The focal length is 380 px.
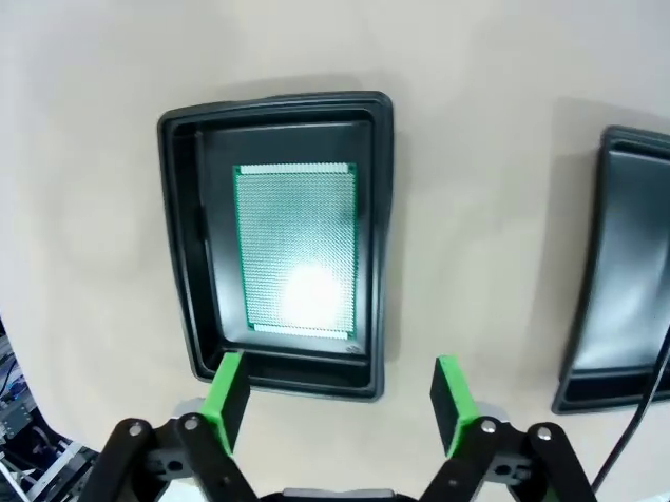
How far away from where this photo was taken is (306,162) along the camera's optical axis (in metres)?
0.23

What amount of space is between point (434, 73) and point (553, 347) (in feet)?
0.66

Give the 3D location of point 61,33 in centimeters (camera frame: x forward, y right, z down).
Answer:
(22.7, -23.8, -19.3)

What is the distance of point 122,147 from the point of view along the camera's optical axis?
247 millimetres

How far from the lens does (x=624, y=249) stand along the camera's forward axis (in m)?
0.20

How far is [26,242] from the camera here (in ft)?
0.98

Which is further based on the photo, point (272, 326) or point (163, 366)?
point (163, 366)

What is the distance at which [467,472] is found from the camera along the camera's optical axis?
7.6 cm

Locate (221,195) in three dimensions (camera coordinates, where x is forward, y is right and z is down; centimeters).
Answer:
(24.2, -7.6, -3.7)

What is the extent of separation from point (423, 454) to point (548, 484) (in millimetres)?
238

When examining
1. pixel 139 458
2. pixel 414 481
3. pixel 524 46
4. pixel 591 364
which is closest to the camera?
pixel 139 458

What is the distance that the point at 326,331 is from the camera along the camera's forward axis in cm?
25.9

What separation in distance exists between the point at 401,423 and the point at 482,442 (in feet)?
0.68

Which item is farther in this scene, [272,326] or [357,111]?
[272,326]

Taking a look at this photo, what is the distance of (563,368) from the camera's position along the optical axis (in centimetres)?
20.9

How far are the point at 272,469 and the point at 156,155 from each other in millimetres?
297

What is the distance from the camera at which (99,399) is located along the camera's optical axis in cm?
34.6

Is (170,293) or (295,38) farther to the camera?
(170,293)

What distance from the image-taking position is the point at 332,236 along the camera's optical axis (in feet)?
0.78

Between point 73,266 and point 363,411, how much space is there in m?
0.29

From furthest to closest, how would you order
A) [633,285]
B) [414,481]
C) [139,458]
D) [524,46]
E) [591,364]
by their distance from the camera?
1. [414,481]
2. [591,364]
3. [633,285]
4. [524,46]
5. [139,458]

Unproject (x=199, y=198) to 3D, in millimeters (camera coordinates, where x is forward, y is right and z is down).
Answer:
(244, -92, -36)

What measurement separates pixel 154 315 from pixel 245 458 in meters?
0.16
